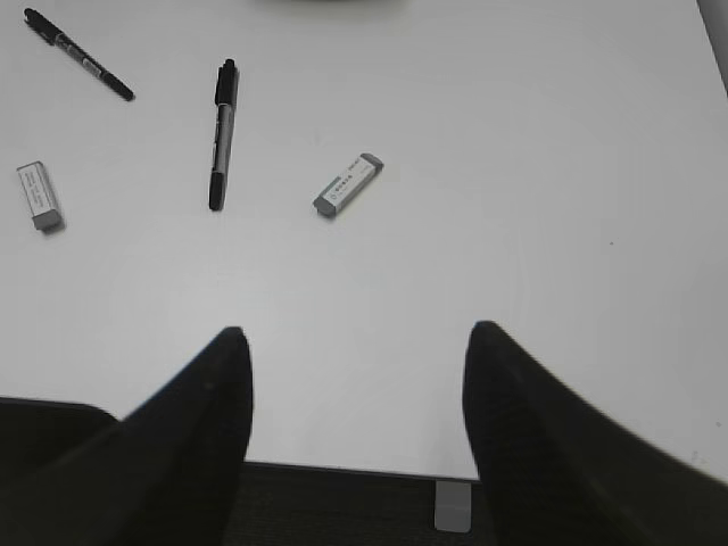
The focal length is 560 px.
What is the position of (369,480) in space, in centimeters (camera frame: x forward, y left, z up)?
(32.5, -0.1, -13.2)

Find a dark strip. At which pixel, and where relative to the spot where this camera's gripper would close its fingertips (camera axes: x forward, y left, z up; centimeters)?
(342, 505), offset (84.8, 4.0, -41.3)

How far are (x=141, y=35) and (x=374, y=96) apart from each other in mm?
204

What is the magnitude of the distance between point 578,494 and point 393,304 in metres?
0.291

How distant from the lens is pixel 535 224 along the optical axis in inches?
15.22

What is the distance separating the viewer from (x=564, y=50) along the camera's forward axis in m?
0.470

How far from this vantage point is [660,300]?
36.1 centimetres

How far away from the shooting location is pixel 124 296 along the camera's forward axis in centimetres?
35.6

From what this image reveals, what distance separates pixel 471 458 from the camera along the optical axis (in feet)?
1.026

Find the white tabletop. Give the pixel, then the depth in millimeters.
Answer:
[512,228], 385 millimeters

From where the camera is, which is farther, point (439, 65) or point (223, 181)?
point (439, 65)

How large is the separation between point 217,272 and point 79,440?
0.403 feet

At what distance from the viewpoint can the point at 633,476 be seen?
0.068m

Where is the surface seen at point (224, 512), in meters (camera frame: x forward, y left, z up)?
(0.100, 0.025, -0.047)

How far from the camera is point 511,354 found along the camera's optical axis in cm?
10.2

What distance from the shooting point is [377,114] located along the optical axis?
0.433 metres

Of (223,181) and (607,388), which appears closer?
(607,388)

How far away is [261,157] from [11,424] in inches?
8.96

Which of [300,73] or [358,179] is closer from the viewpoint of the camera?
[358,179]
